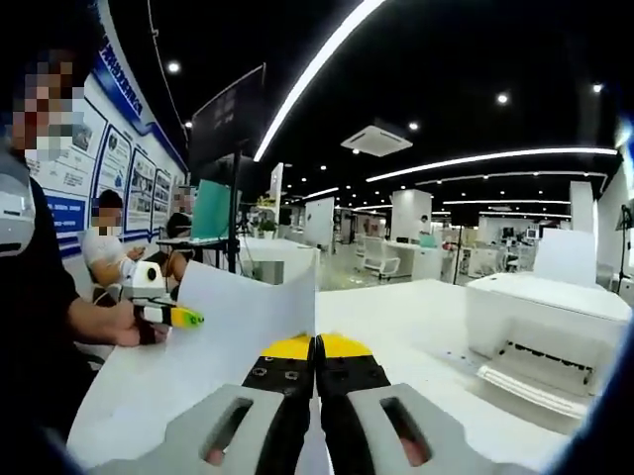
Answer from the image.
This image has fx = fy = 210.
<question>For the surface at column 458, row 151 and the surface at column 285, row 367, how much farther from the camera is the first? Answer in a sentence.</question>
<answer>Taking the surface at column 285, row 367 as the reference, the surface at column 458, row 151 is farther away by 325 centimeters.</answer>
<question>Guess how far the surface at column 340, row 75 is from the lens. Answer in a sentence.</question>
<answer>The depth at the surface at column 340, row 75 is 200 centimeters.</answer>
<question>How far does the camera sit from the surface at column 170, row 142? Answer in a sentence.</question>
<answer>The surface at column 170, row 142 lies at roughly 298 centimeters from the camera.</answer>
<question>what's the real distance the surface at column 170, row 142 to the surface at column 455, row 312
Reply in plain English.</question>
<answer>Straight-line distance, the surface at column 170, row 142 to the surface at column 455, row 312: 458 centimeters.</answer>
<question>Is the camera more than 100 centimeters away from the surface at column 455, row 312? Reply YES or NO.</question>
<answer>NO</answer>
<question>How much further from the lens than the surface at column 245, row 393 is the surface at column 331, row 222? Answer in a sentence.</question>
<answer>Subtracting the depth of the surface at column 245, row 393 from that of the surface at column 331, row 222 gives 247 centimeters.</answer>
